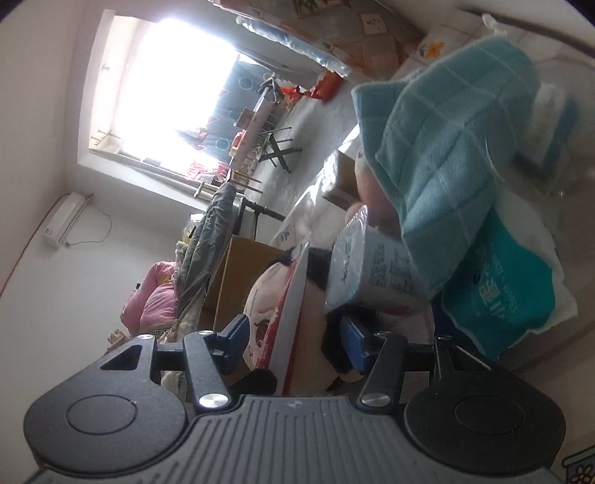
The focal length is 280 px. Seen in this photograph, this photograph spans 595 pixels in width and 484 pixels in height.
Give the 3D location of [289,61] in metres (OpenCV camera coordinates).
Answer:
(-0.060, -1.684, 1.988)

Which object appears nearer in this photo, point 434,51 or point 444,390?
point 444,390

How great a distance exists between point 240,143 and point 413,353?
2677mm

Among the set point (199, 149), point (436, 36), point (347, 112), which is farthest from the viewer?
point (199, 149)

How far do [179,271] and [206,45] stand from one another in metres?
3.091

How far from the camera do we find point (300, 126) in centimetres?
249.2

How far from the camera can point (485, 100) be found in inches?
3.49

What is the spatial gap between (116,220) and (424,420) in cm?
392.0

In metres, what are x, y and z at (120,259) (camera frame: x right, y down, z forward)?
(-2.133, 0.052, 2.900)

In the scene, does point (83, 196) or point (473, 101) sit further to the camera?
point (83, 196)

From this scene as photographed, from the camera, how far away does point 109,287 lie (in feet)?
8.726

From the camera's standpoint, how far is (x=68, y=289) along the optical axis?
2.336 metres

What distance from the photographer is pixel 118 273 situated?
279.6cm

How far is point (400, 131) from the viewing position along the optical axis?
132mm

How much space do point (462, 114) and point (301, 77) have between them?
99.18 inches

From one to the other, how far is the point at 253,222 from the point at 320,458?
5.235 ft

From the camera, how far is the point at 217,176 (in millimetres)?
3745

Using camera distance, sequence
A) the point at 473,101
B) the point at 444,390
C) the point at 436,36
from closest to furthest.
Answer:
1. the point at 444,390
2. the point at 473,101
3. the point at 436,36

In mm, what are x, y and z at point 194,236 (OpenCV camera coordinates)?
(-509, -92, 1326)

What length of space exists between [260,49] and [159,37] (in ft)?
5.723

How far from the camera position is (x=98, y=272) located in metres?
2.658

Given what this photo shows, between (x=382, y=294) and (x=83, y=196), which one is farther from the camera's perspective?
(x=83, y=196)

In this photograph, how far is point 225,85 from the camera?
3.168m
